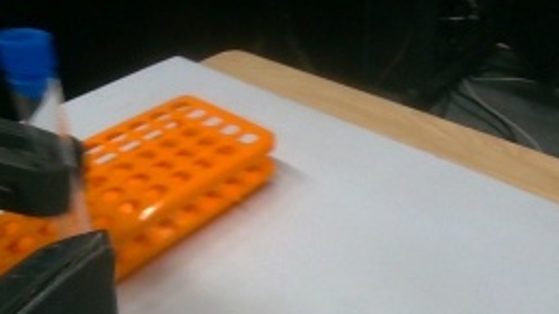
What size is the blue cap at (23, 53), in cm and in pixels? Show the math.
True span ≈ 2.2 cm
Edges: (18, 29), (32, 97)
Span in pixels = sqrt((32 - 18)^2 + (97 - 29)^2) = 69 px
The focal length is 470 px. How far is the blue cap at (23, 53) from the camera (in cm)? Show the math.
Distance from the camera = focal length * true span / span in pixels = 470 * 2.2 / 69 = 15.0 cm
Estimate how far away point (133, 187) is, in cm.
34.1
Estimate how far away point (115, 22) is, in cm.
118.4
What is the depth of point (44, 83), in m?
0.160
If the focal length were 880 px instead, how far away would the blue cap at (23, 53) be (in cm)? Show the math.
Distance from the camera = focal length * true span / span in pixels = 880 * 2.2 / 69 = 28.1 cm
